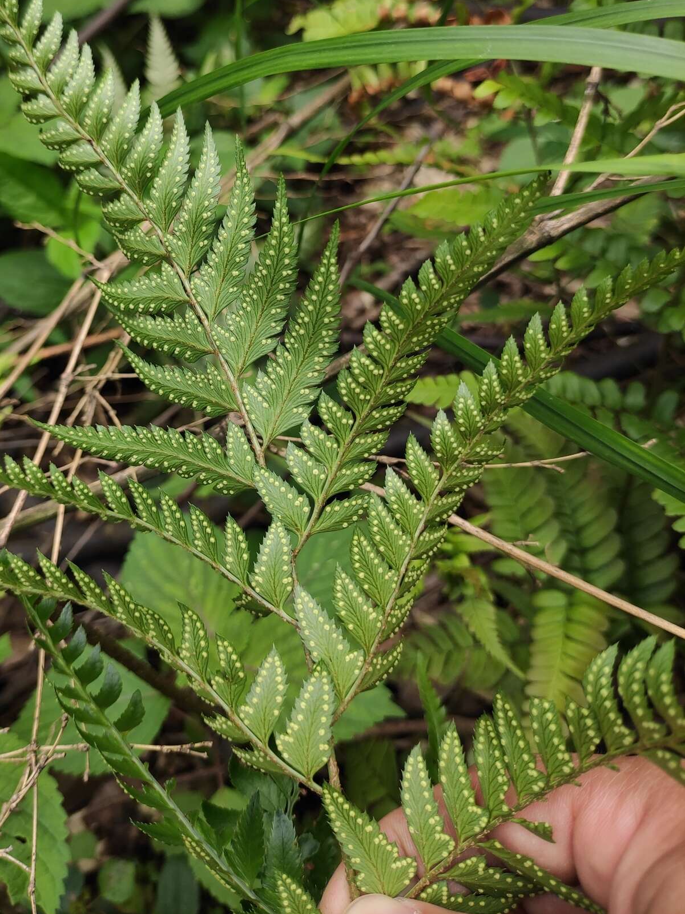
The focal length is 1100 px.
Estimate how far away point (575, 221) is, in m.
0.397
